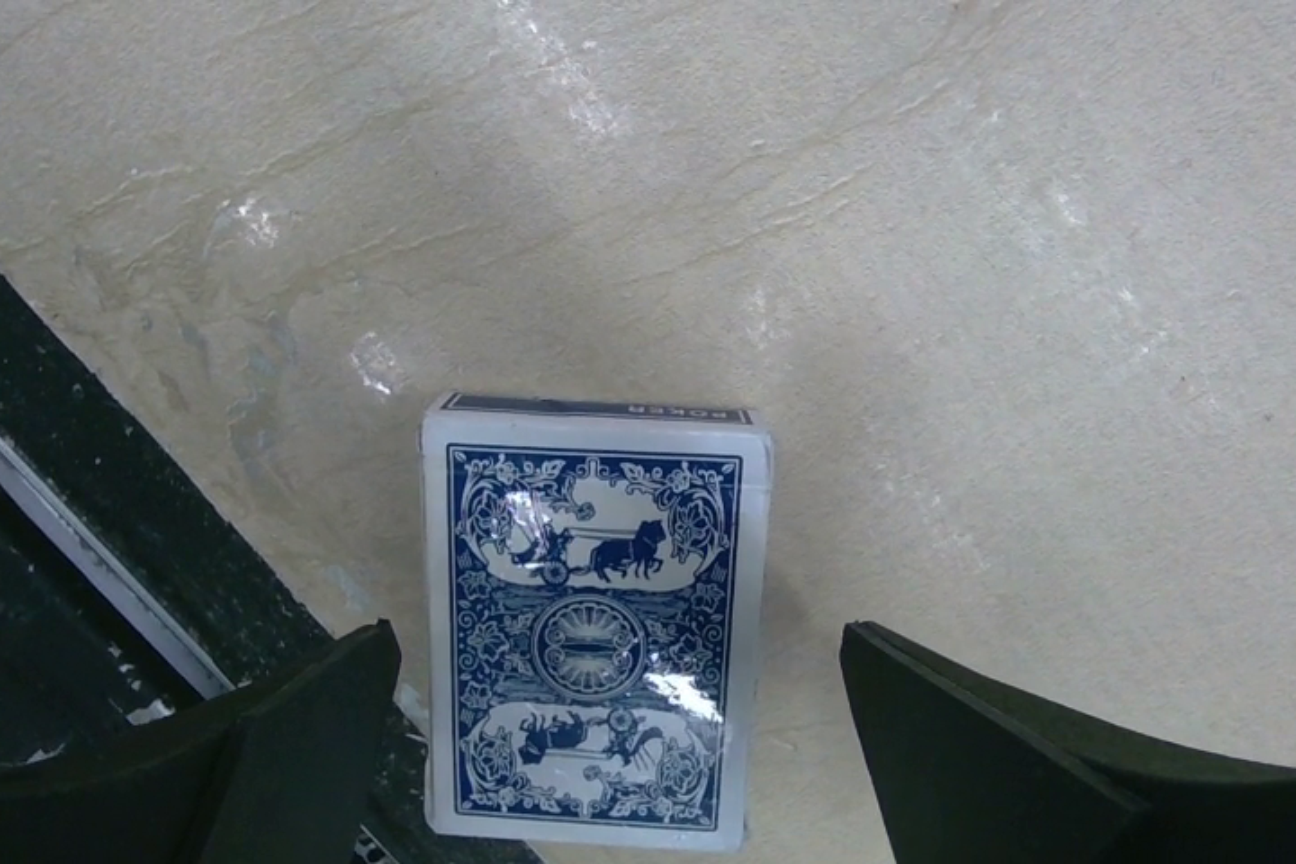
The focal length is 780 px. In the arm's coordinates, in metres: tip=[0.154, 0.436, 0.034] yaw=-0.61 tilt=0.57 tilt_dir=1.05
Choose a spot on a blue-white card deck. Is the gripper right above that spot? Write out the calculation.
Blue-white card deck: at (598, 499)
Spot straight below the gripper: (620, 621)
Error right in the image ≈ -0.004 m
Error up in the image ≈ 0.025 m
Image right, in the arm's axes = (cos(yaw), sin(yaw)) = (cos(-0.61), sin(-0.61)) = (0.820, -0.573)
Image up, in the arm's axes = (-sin(yaw), cos(yaw)) = (0.573, 0.820)
Move = error right · image right + error up · image up = -0.004 · (0.820, -0.573) + 0.025 · (0.573, 0.820) = (0.011, 0.023) m
New position = tip + move = (0.154, 0.436) + (0.011, 0.023) = (0.165, 0.459) m
Distance to move = √(0.011² + 0.023²) = 0.025 m
Lined up (within 0.02 m)? 0.025 ≥ 0.02, so no
